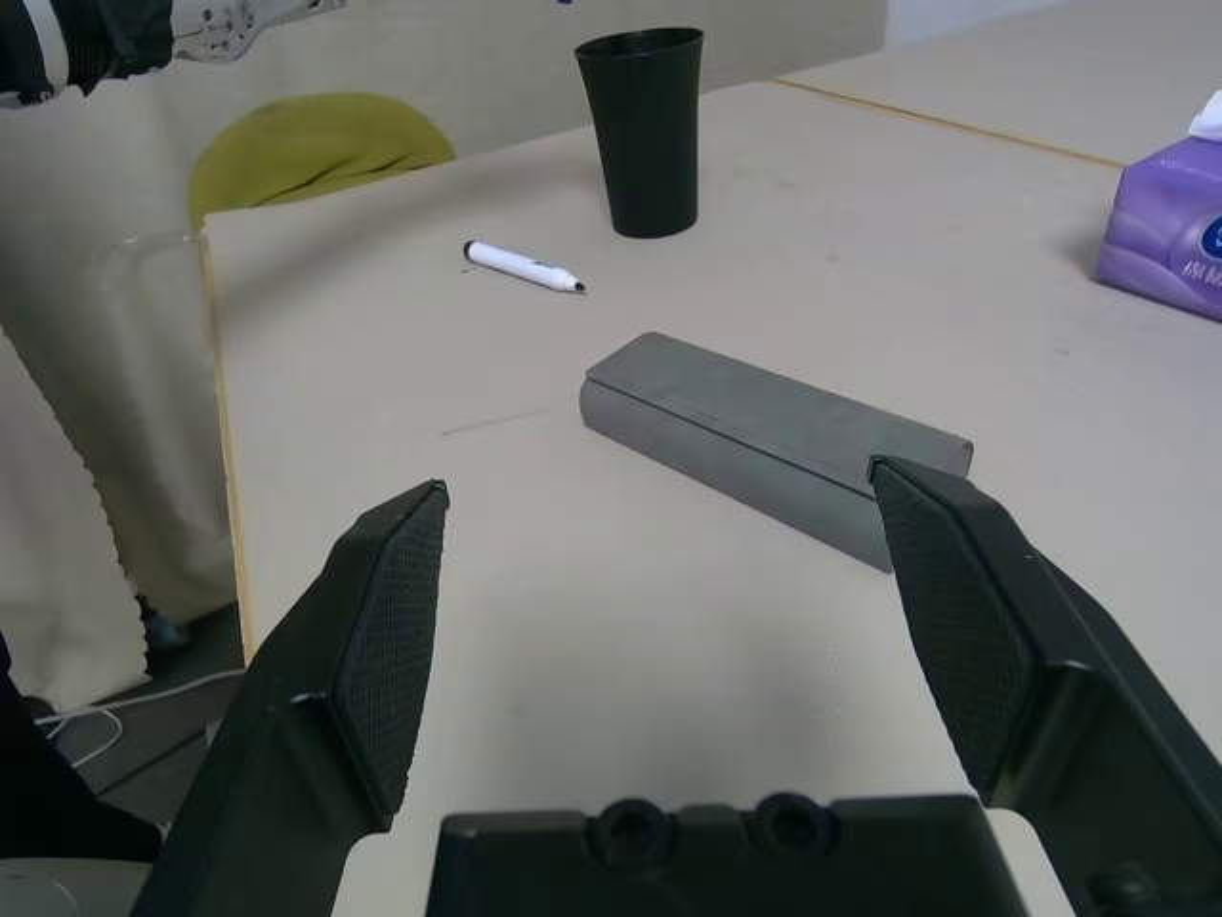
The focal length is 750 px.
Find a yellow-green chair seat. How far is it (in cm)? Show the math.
Location: (314, 142)
Edge pixels: (192, 176), (425, 115)
Size in the image = √((425 - 192)² + (176 - 115)²) = 241 px
Actual size ≈ 30.2 cm
Distance from the camera = focal length × actual size / size in the image = 750 × 30.2 / 241 = 94.0 cm
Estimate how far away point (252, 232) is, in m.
0.64
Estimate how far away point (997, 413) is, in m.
0.32
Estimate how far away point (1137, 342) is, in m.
0.35
